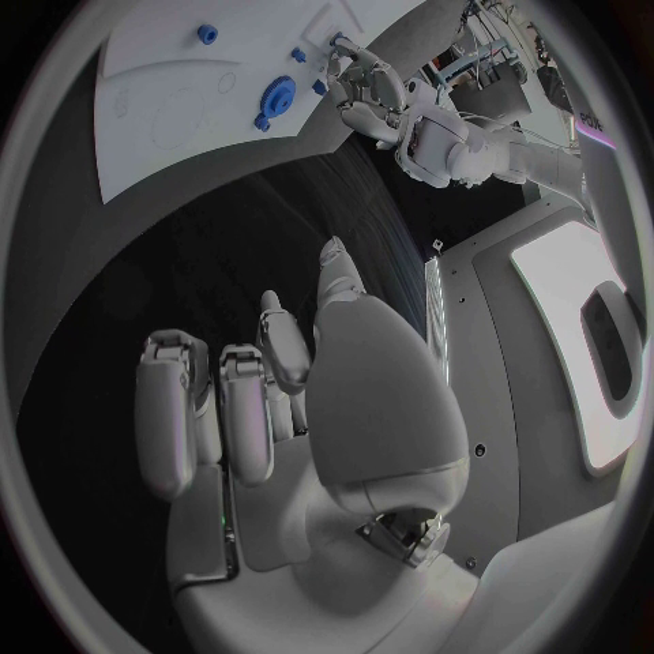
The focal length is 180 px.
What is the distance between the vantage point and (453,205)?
236.6 cm

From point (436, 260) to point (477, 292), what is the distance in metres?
1.309

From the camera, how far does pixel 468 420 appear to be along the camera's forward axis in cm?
111.4

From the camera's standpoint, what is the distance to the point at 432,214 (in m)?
2.600

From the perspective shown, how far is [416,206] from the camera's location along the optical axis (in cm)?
263.8

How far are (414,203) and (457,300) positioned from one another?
1.537 meters

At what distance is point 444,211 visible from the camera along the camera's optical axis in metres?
2.491

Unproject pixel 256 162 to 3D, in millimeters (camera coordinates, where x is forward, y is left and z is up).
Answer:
(324, 139, 284)

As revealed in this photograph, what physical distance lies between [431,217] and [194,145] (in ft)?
11.454

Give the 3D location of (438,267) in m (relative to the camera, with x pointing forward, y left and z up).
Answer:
(2.751, -2.017, 0.817)

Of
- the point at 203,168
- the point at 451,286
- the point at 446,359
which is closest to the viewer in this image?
the point at 203,168

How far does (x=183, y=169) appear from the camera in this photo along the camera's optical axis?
0.561 feet

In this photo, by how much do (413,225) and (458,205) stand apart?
2.834ft

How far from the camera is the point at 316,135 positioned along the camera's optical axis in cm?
42.1

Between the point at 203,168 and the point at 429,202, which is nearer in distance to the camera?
the point at 203,168

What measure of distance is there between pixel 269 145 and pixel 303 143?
15.9 cm

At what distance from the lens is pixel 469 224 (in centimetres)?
240.2

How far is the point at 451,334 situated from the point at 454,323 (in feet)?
0.461

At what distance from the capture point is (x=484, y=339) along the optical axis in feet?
4.548

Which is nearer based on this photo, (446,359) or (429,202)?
(446,359)

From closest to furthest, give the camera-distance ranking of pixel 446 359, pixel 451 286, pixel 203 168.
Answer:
pixel 203 168 → pixel 446 359 → pixel 451 286

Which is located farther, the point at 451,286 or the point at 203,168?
the point at 451,286

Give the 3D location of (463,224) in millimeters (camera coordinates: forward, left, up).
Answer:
(2444, -2476, 1427)
